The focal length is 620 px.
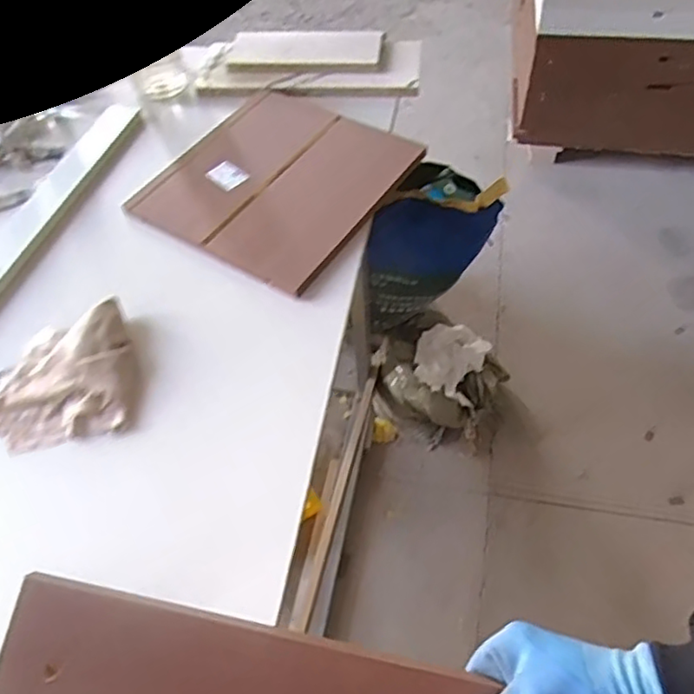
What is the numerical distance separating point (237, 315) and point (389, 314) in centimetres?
61.0

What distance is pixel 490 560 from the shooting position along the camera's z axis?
1.403 meters

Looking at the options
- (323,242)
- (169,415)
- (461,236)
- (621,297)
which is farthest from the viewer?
(621,297)

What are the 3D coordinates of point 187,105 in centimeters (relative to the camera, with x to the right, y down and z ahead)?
(-29.7, -45.1, 116.6)

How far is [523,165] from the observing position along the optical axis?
7.353 feet

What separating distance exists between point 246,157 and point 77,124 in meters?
0.365

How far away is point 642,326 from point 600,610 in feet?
2.888

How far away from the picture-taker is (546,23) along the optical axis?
193.3 cm

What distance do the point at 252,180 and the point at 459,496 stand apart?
907 millimetres

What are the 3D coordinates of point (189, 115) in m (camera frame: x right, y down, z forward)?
(-0.289, -0.424, 1.144)

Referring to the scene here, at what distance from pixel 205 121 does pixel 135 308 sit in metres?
0.434

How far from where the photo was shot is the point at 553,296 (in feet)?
6.360

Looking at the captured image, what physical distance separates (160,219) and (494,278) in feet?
4.102

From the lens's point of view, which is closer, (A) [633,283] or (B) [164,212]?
(B) [164,212]

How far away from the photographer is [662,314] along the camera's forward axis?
185.7 centimetres

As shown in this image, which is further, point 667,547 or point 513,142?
point 513,142

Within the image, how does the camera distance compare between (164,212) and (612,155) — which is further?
(612,155)

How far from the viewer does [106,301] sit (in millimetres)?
838

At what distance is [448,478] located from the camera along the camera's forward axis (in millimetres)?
1531

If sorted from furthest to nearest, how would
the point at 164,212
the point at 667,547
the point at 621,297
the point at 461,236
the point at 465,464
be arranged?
the point at 621,297 → the point at 465,464 → the point at 667,547 → the point at 461,236 → the point at 164,212

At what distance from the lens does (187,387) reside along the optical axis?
0.800 m

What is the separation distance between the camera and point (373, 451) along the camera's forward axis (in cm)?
159.6

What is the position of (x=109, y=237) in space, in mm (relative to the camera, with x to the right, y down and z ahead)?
(-368, -170, 969)
